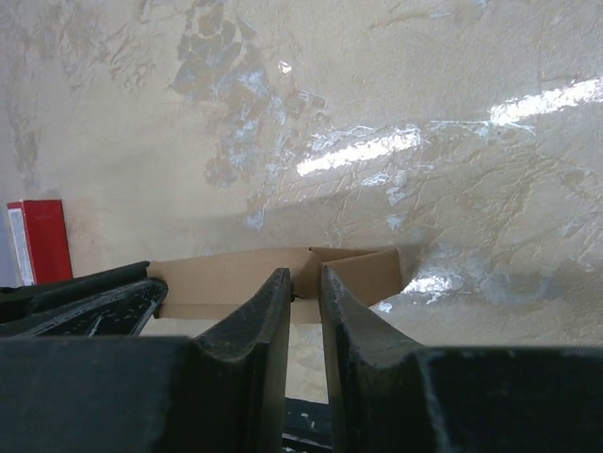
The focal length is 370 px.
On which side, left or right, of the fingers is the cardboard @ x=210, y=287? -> left
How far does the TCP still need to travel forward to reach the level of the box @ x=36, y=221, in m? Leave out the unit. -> 0.212
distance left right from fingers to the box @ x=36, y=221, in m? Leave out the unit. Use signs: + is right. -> -0.330
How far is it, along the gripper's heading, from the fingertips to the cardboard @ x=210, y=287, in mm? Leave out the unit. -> 20
